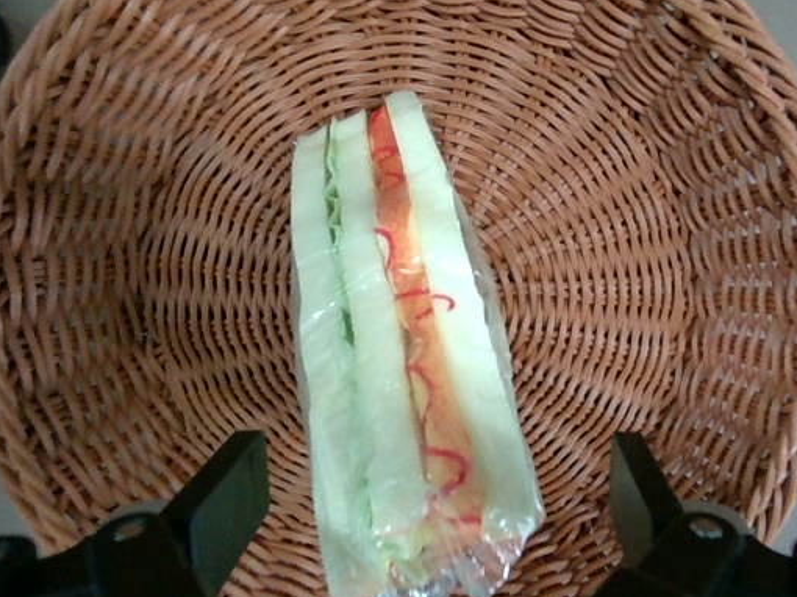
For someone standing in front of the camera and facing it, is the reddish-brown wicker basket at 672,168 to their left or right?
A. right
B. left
B
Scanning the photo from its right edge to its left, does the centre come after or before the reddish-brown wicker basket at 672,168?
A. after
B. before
A
